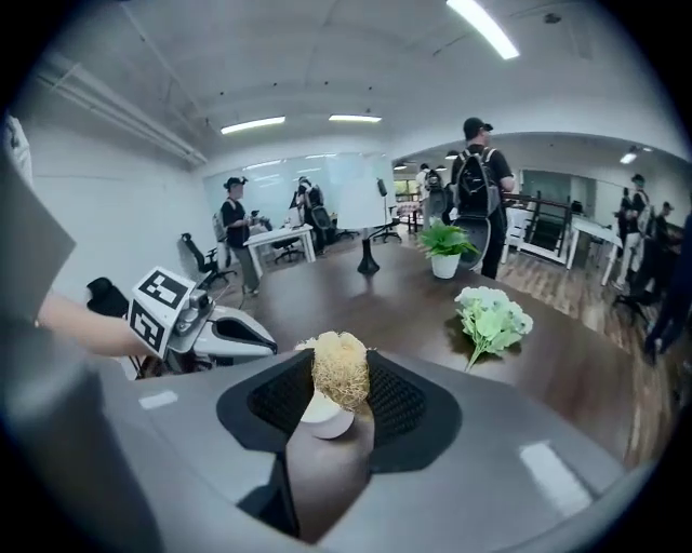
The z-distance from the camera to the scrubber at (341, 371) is 0.1 metres.
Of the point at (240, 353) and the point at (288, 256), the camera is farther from the point at (288, 256).
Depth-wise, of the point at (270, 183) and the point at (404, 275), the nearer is the point at (404, 275).
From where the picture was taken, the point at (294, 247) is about 3.7 metres away.
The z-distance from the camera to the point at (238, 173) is 3.1 metres.
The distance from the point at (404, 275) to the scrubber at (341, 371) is 0.5 metres.
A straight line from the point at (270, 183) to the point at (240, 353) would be 4.3 metres long.
